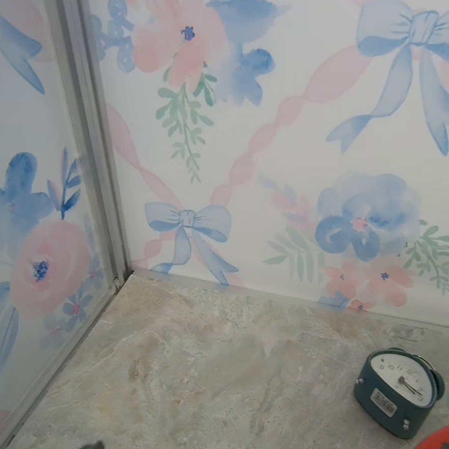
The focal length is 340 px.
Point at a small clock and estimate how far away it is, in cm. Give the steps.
Pixel: (400, 386)
Opposite edges: (375, 419), (419, 356)
Size in the image = sqrt((419 - 375)^2 + (419 - 356)^2) = 77 px
Actual size: about 9.4 cm
Depth = focal length * actual size / size in the image = 340 * 9.4 / 77 = 41.5 cm
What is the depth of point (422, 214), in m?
0.491
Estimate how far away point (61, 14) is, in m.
0.389
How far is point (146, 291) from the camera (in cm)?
55.1
